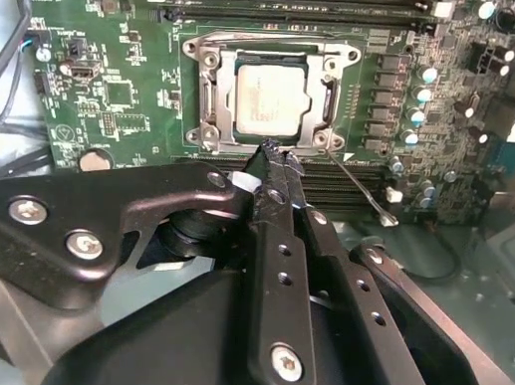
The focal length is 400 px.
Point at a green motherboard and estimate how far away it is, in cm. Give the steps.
Position in the image: (374, 59)
Endpoints: (37, 88), (505, 88)
Span in pixels = 505 − 37 = 468 px
Real span ≈ 28.3 cm
Distance from the camera = focal length × real span ÷ span in pixels = 400 × 28.3 ÷ 468 = 24.2 cm
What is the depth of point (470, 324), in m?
0.22
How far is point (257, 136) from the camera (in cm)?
25.4
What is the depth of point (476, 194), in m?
0.27
